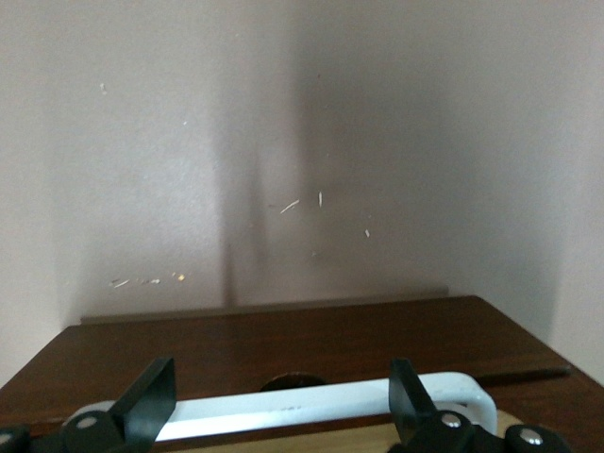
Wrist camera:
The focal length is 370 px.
Operator: Work out how far the white handle @ 320,407 is from the camera's viewpoint. [centimetres] Use a full sentence.
Robot: From the viewpoint of this photo, the white handle @ 320,407 is 15.1 cm away.
Operator: Nearer to camera: the spot at pixel 344,363, or the spot at pixel 262,98? Use a full sentence.
Robot: Between the spot at pixel 344,363 and the spot at pixel 262,98, the one that comes first in depth is the spot at pixel 344,363.
Operator: Need depth of the spot at pixel 552,91 from the camera. [centimetres] Use a full sentence.
Robot: The range from the camera to the spot at pixel 552,91 is 28.5 cm.
Operator: What's the z-distance of the spot at pixel 267,431 from the camera, in centimetres? Use a full sentence.
Robot: Looking through the camera, the spot at pixel 267,431 is about 17.6 cm away.
